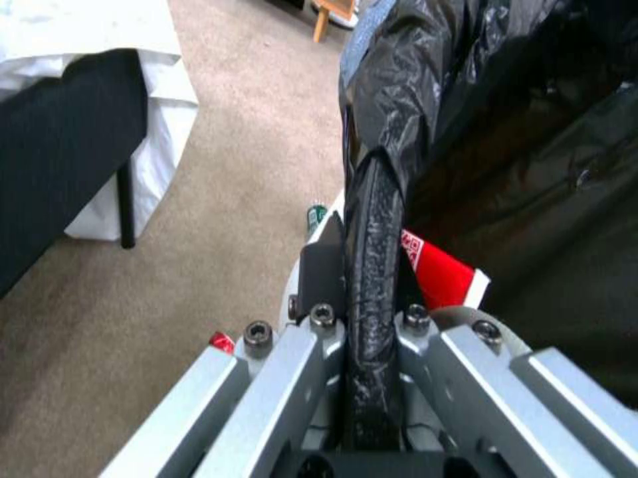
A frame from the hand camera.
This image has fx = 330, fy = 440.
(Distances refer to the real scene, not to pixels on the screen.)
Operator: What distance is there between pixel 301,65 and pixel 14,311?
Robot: About 123.7 cm
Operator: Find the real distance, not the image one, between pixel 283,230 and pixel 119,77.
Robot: About 47.3 cm
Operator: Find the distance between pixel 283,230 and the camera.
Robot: About 84.9 cm
